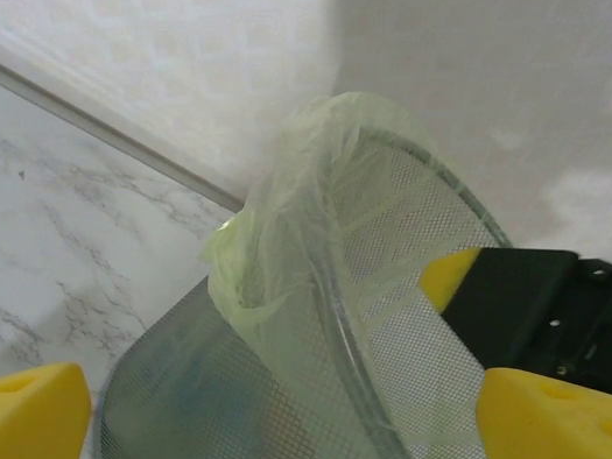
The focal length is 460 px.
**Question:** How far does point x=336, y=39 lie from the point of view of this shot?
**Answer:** Looks like 45.3 centimeters.

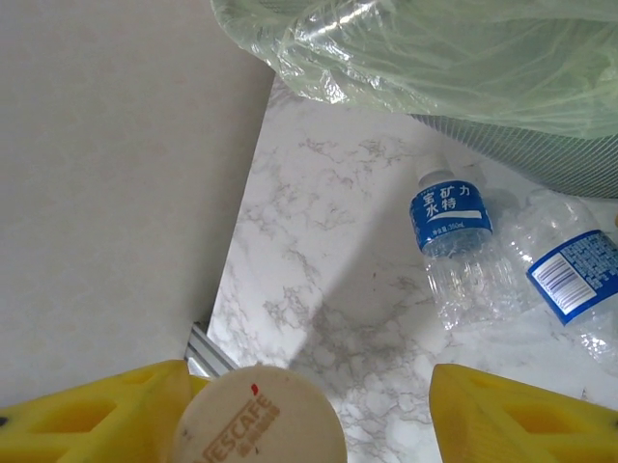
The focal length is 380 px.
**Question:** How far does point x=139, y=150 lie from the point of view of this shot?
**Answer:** Looks like 66.0 centimeters.

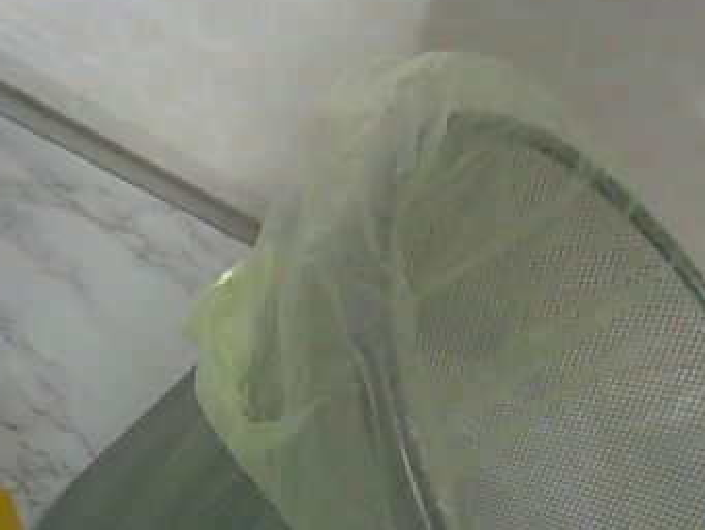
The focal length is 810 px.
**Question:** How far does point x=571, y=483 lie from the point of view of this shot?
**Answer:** Looks like 40.6 centimeters.

